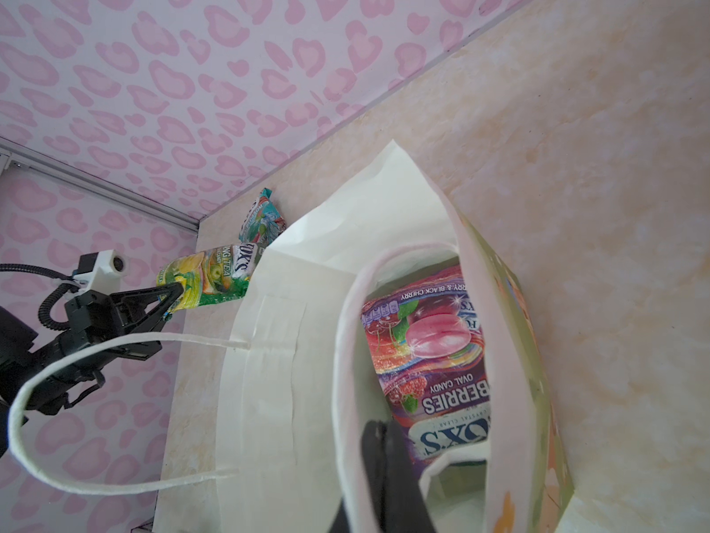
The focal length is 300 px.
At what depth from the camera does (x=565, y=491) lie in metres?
0.236

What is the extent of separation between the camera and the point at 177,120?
664 millimetres

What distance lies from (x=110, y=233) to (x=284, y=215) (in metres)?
0.503

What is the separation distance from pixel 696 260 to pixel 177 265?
0.652m

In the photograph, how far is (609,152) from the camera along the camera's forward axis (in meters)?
0.316

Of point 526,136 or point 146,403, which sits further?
point 146,403

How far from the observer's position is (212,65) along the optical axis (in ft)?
1.849

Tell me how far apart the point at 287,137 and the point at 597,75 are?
583 mm

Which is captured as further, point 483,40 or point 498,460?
point 483,40

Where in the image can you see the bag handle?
(349,369)

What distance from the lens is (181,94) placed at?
613 mm

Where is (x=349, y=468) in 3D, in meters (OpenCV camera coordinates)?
(-0.001, 0.047, 0.074)

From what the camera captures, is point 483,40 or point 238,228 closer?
point 483,40

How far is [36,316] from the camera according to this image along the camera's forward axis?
692mm

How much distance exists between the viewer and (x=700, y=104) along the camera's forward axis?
0.905 ft

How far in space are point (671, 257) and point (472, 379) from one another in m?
0.235

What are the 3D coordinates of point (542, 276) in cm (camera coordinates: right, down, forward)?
(21.8, 1.1, 32.7)

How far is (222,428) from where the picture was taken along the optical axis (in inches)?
8.57
